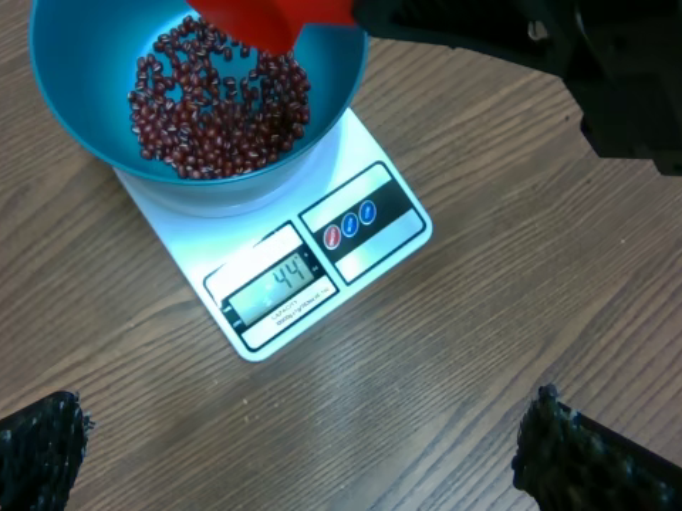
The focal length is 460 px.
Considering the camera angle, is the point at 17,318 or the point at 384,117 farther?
the point at 384,117

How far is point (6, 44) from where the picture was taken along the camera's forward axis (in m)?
0.318

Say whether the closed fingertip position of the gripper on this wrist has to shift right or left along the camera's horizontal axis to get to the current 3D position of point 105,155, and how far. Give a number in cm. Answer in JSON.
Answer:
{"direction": "left", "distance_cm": 10.2}

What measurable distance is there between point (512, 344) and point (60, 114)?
30.0cm

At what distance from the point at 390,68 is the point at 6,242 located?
0.974 ft

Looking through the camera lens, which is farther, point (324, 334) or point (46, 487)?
point (324, 334)

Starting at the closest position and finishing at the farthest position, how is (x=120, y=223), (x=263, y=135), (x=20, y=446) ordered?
(x=20, y=446) → (x=263, y=135) → (x=120, y=223)

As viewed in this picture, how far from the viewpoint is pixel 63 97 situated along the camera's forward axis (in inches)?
8.70

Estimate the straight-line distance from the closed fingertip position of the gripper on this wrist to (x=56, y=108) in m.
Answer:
0.199

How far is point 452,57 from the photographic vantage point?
35.9 centimetres

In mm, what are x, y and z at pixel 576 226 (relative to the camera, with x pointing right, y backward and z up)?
(169, -343, 21)

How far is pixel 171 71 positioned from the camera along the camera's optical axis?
0.284 meters

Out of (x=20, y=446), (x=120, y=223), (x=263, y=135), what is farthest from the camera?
(x=120, y=223)

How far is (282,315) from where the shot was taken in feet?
0.944

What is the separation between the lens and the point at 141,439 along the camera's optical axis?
0.914ft

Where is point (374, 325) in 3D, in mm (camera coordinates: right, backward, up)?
(22, -311, -47)

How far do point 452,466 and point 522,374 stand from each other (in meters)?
0.077

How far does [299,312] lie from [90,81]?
0.596 feet

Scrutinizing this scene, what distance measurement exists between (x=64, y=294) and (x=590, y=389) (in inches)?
14.01

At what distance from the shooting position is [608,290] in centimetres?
33.6

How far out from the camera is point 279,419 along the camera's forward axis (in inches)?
11.47

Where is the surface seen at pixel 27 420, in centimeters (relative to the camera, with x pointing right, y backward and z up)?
(-5.4, -7.5, -2.8)

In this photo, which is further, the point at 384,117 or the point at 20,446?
the point at 384,117

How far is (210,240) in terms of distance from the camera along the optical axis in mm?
284

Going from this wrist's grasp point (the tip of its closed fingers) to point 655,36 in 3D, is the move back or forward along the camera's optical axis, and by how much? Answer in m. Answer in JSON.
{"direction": "back", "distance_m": 0.023}

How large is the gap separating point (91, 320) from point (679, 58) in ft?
1.021

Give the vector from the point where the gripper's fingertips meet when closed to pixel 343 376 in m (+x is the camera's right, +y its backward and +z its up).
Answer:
(0.008, -0.207, -0.045)
